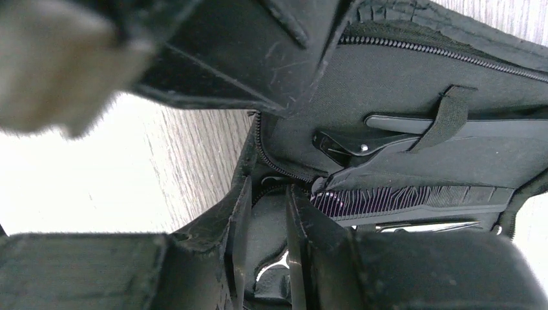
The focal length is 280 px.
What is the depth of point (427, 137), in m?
0.133
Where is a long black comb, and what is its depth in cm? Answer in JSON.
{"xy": [383, 205], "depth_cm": 17.2}
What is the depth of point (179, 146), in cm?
14.1
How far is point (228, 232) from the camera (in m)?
0.080
